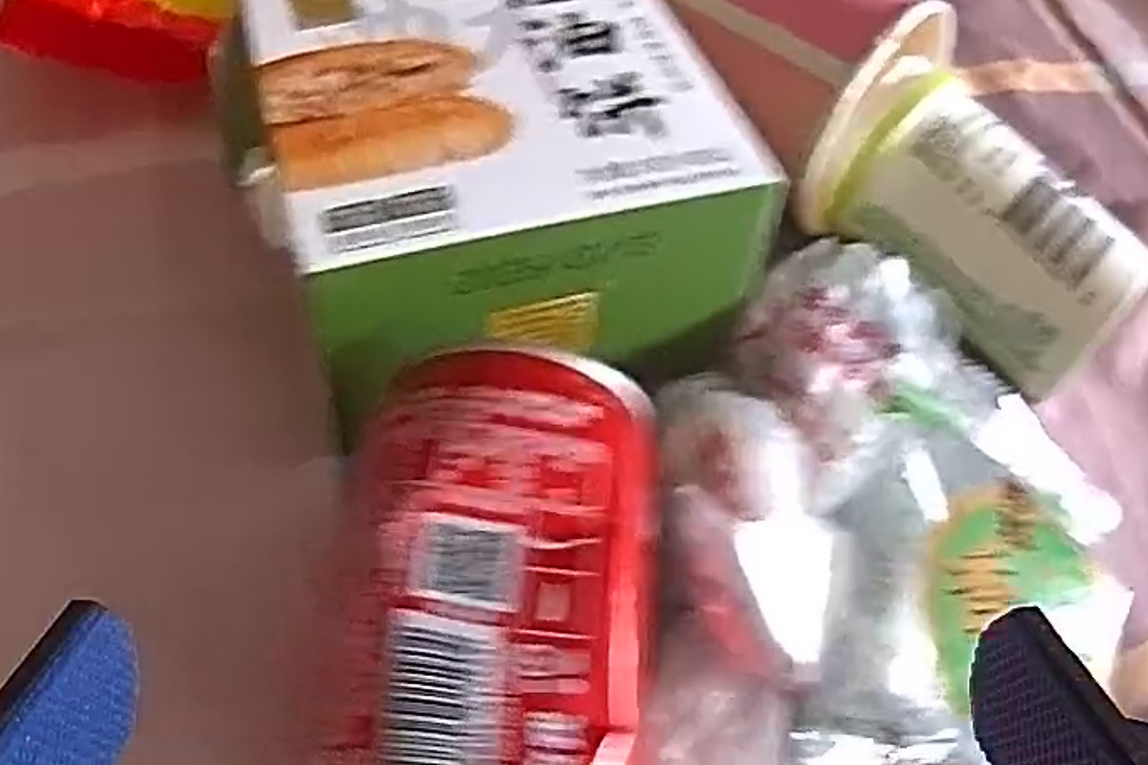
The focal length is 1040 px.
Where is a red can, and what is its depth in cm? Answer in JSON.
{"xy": [486, 639], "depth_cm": 15.8}
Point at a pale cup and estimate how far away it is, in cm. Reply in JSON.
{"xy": [983, 201], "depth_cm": 23.9}
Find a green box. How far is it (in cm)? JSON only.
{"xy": [511, 150], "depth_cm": 20.1}
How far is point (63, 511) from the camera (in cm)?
20.9
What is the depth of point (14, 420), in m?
0.221
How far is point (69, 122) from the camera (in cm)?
28.1
